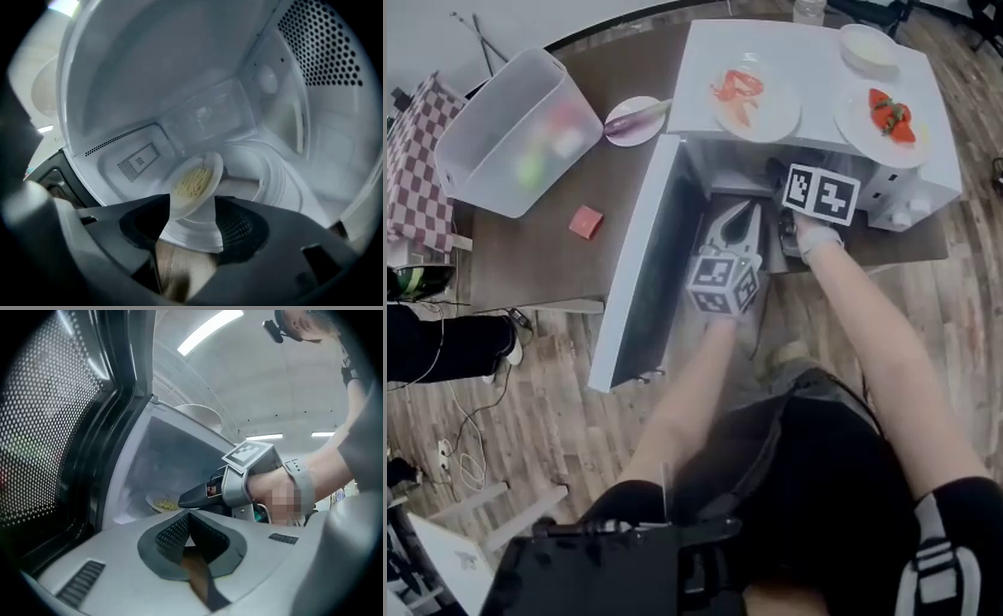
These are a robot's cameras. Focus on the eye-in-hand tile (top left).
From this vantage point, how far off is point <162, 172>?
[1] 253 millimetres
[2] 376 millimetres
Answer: [1]
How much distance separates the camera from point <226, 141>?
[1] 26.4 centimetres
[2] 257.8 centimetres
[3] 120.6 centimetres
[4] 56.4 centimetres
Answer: [1]
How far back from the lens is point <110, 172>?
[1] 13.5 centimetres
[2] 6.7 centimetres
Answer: [1]
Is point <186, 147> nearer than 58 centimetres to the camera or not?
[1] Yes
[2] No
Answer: [1]
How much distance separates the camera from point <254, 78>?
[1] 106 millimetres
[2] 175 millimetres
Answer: [1]
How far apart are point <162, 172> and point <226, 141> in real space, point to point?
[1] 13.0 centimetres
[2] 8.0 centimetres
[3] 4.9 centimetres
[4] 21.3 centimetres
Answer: [4]
